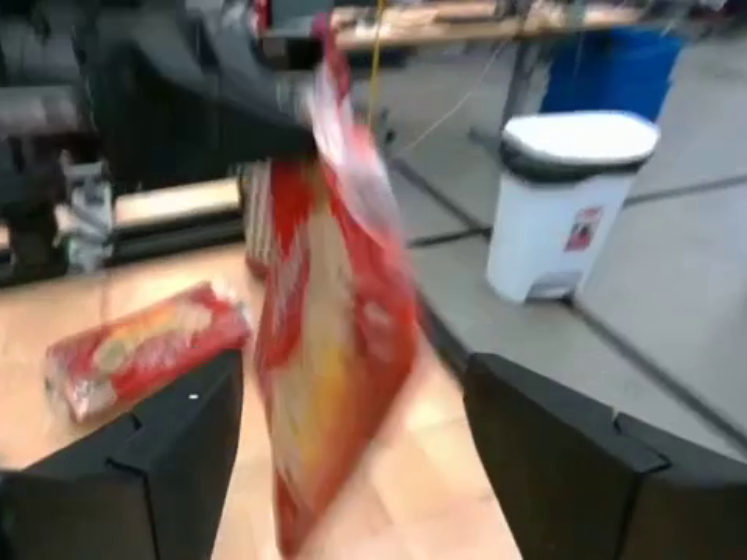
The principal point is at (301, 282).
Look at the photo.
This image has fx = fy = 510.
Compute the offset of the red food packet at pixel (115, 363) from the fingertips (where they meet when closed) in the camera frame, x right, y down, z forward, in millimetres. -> -172, 50, 326
